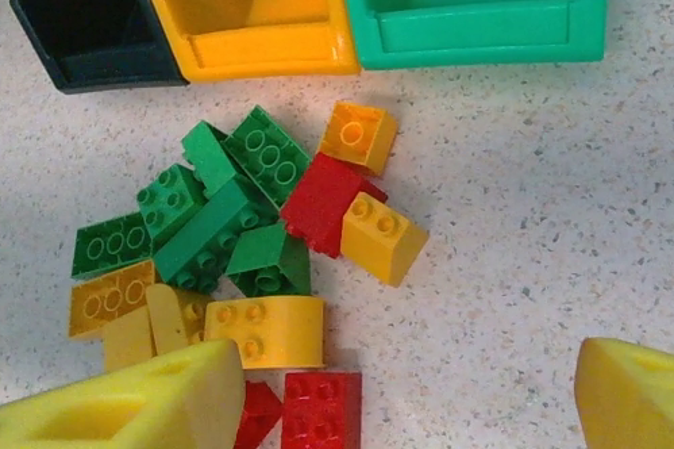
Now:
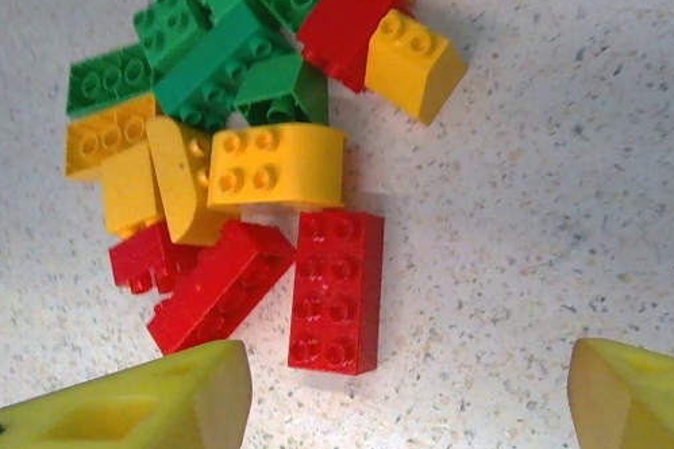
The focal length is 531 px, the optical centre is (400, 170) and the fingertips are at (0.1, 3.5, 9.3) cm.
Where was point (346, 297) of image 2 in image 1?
out of view
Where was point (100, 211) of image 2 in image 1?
[100, 366]
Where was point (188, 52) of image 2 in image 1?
[185, 224]
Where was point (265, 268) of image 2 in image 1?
[254, 426]
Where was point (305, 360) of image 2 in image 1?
out of view
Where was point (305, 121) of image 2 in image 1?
[289, 289]
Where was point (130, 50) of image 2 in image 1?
[132, 218]
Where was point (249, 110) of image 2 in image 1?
[239, 277]
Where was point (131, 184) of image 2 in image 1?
[131, 345]
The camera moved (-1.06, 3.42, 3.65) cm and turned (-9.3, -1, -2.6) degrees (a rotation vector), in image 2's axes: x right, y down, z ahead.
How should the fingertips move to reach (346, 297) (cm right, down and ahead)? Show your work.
In image 1: out of view, so can't triangulate
Depth ≈ 21.0 cm
Right of the camera = (x − centre x) × depth / focal length = (346 − 400) × 21.0 / 531 = -2.1 cm
Down from the camera = (y − centre y) × depth / focal length = (297 − 170) × 21.0 / 531 = 5.0 cm
Offset = (right, down, depth) − fingertips = (-2.1, 5.0, 21.0) − (0.1, 3.5, 9.3) = (-2.2, 1.5, 11.7) cm
Between the fingers? no
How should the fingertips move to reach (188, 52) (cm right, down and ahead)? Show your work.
In image 1: (185, 224)
Lens distortion: small
Corrected for the turn = (185, 224) rotated by (9.3, 1, 2.6) degrees = (196, 128)
Shift in y = 128 − 52 = 76 px
Pixels from centre = 128 − 170 = -42 px
Depth = (focal length × move down − pixels from centre × move ahead) / shift = (531 × 3.42 − (-42) × 3.65) / 76 = (1816.02 − (-153.3)) / 76 = 1969.32 / 76 = 25.9 cm
Right of the camera = (x − centre x) × depth / focal length = (188 − 400) × 25.9 / 531 = -10.3 cm
Down from the camera = (y − centre y) × depth / focal length = (52 − 170) × 25.9 / 531 = -5.8 cm
Offset = (right, down, depth) − fingertips = (-10.3, -5.8, 25.9) − (0.1, 3.5, 9.3) = (-10.4, -9.3, 16.6) cm
Between the fingers? no
